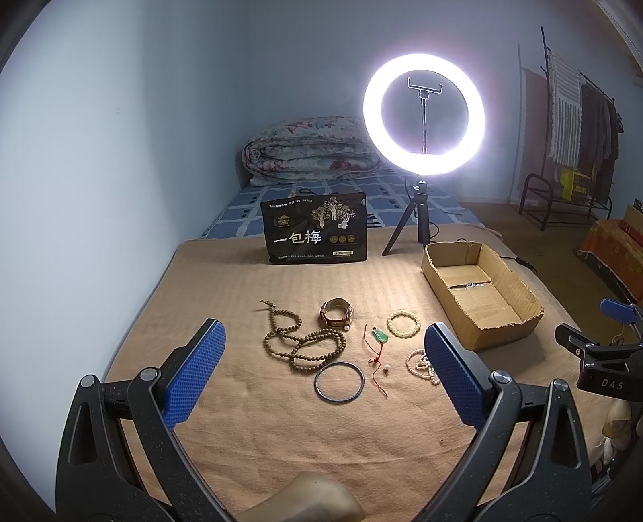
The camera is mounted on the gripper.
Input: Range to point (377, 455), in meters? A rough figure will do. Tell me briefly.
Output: From the lens, point (377, 455) is about 0.22 meters away.
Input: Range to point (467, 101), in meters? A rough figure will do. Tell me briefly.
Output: From the lens, point (467, 101) is about 0.37 meters away.
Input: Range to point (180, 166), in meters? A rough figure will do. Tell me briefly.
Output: From the lens, point (180, 166) is about 0.65 meters away.
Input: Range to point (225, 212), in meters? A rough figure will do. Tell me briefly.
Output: From the lens, point (225, 212) is about 0.97 meters away.
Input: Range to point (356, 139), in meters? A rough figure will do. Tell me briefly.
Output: From the lens, point (356, 139) is about 1.14 meters away.
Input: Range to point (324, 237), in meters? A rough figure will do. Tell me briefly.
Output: From the lens, point (324, 237) is about 0.57 meters away.
